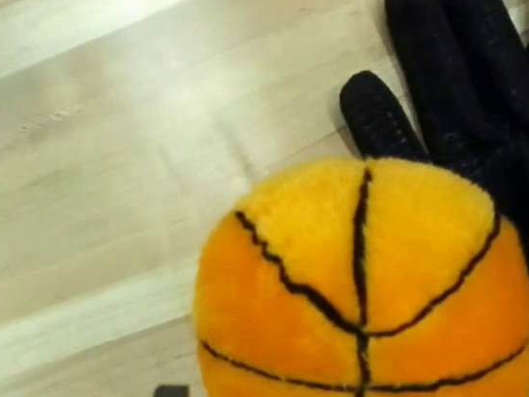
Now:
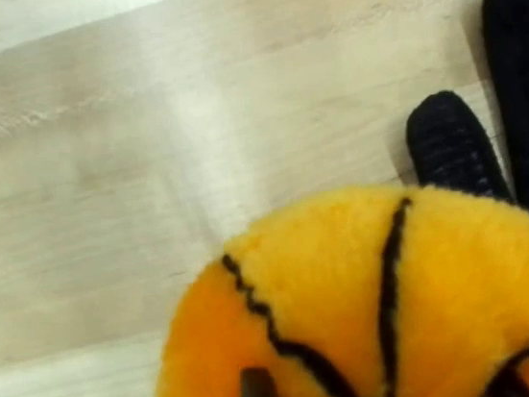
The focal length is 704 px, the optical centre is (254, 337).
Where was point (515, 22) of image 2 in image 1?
[404, 15]
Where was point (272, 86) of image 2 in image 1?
[234, 74]
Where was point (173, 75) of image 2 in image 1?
[160, 72]
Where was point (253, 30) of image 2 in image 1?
[216, 33]
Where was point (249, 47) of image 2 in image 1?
[214, 46]
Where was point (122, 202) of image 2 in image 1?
[132, 172]
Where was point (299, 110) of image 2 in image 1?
[256, 90]
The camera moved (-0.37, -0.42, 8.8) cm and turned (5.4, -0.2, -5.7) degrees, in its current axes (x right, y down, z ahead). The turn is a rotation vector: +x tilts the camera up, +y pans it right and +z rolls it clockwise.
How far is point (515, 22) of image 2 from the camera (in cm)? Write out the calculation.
In image 1: (404, 15)
Lens distortion: small
With the camera's turn undone = (404, 15) rotated by (-5.4, 0.2, 5.7) degrees = (428, 108)
Parallax in x = 428 - 515 = -87 px
Pixels from centre = 428 - 254 = 174 px
Depth = (focal length × move right - pixels from centre × move ahead) / parallax = (704 × (-0.37) - 174 × 8.8) / (-87) = (-260.48 - 1531.2) / (-87) = -1791.68 / (-87) = 20.6 cm
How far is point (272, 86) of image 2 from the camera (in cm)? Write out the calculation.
In image 1: (234, 74)
Lens distortion: small
With the camera's turn undone = (234, 74) rotated by (-5.4, 0.2, 5.7) degrees = (259, 147)
Parallax in y = 147 - 86 = 61 px
Pixels from centre = 147 - 337 = -190 px
Depth = (focal length × move down - pixels from centre × move ahead) / parallax = (704 × (-0.42) - (-190) × 8.8) / 61 = (-295.68 - (-1672)) / 61 = 1376.32 / 61 = 22.6 cm
